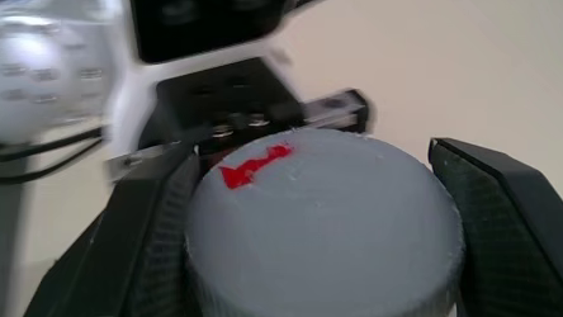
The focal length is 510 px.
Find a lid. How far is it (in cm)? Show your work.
Position in the image: (322, 247)
Opposite edges: (189, 247), (462, 247)
Apparent span = 462 - 189 = 273 px
Actual span ~ 4.3 cm
Distance from the camera = focal length * actual span / apparent span = 510 * 4.3 / 273 = 8.0 cm
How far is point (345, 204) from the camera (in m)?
0.08
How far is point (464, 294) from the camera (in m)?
0.08
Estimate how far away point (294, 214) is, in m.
0.08
